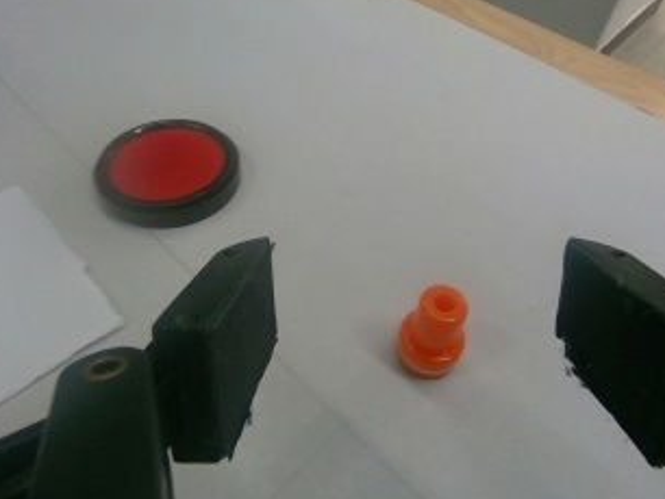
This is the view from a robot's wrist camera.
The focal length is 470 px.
Prompt: Imagine sliding the red disc at (x=170, y=161) to where the orange cap at (x=431, y=337) is: how far left/right, up/down and forward/back does it go, by the camera's axes?
[A] 12cm to the left, 8cm up, 7cm back
[B] 12cm to the right, 8cm down, 7cm back
[C] 12cm to the right, 8cm up, 7cm back
[D] 12cm to the left, 8cm down, 7cm back
Response: [B]

Prompt: Is the width of the orange cap at (x=431, y=337) greater than 1cm?
[A] No
[B] Yes
Response: [B]

